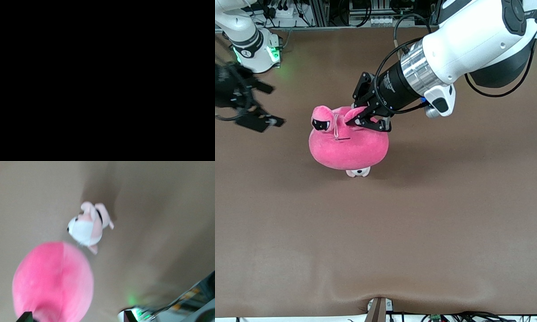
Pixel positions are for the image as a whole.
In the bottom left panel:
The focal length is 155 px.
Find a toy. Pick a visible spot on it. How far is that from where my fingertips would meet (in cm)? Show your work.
Where the fingertips would meet: pixel (78, 313), depth ~ 16.4 cm
Toy: pixel (53, 284), depth ~ 23.7 cm
Forward = object depth - fingertip depth = 23.7 - 16.4 = 7.3 cm
Right of the fingertips ~ -4.2 cm
Down from the fingertips ~ -1.8 cm
Total distance = sqrt(forward**2 + right**2 + down**2) = sqrt(7.3**2 + (-4.2)**2 + (-1.8)**2) = 8.6 cm
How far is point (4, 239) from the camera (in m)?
0.696
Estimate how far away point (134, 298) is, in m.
0.936
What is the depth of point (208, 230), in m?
0.628
